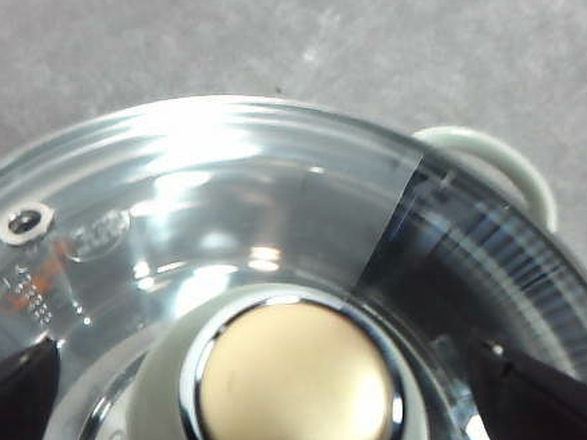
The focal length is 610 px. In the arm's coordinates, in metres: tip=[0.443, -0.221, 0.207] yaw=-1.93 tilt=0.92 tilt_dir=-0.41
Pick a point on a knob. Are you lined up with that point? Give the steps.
Knob: pixel (292, 399)
Going straight down, the gripper lands at: (263, 355)
Offset right in the image ≈ 0.005 m
Offset up in the image ≈ -0.011 m
Image right, in the arm's axes = (cos(yaw), sin(yaw)) = (cos(-1.93), sin(-1.93)) = (-0.352, -0.936)
Image up, in the arm's axes = (-sin(yaw), cos(yaw)) = (0.936, -0.352)
Move = offset right × image right + offset up × image up = 0.005 × (-0.352, -0.936) + (-0.011) × (0.936, -0.352) = (-0.012, -0.001) m
New position = tip + move = (0.443, -0.221) + (-0.012, -0.001) = (0.431, -0.222) m
Distance to move = √((-0.012)² + (-0.001)²) = 0.012 m
Lined up (within 0.02 m)? 0.012 < 0.02, so yes
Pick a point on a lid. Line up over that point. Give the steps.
Lid: pixel (227, 190)
Going straight down, the gripper lands at: (263, 355)
Offset right in the image ≈ -0.010 m
Offset up in the image ≈ 0.088 m
Image right, in the arm's axes = (cos(yaw), sin(yaw)) = (cos(-1.93), sin(-1.93)) = (-0.352, -0.936)
Image up, in the arm's axes = (-sin(yaw), cos(yaw)) = (0.936, -0.352)
Move = offset right × image right + offset up × image up = -0.010 × (-0.352, -0.936) + 0.088 × (0.936, -0.352) = (0.086, -0.022) m
New position = tip + move = (0.443, -0.221) + (0.086, -0.022) = (0.529, -0.243) m
Distance to move = √(0.086² + (-0.022)²) = 0.089 m
Lined up before the move (within 0.02 m)? 0.089 ≥ 0.02, so no
